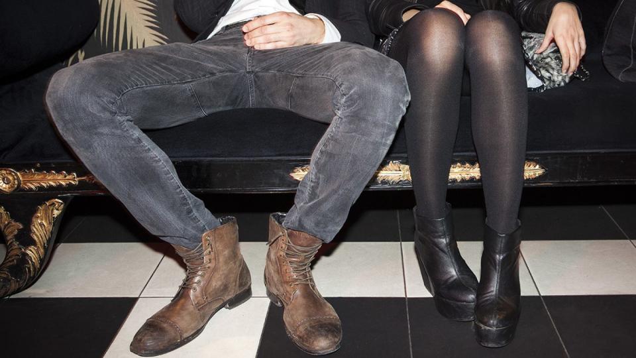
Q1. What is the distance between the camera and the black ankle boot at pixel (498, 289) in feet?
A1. 5 ft

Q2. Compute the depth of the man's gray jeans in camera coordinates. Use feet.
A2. 5 ft

